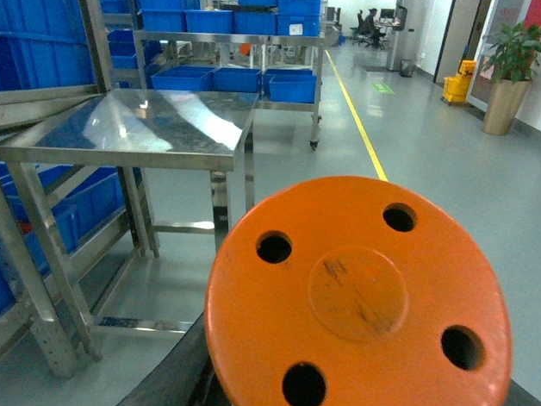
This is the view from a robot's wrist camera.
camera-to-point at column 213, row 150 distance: 79.3 cm
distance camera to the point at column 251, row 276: 7.6 cm
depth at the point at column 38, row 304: 95.0 cm
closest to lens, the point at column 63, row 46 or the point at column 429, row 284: the point at column 429, row 284
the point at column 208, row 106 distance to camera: 113.4 cm
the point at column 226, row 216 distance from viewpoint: 85.0 cm
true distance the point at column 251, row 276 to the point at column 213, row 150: 74.1 cm
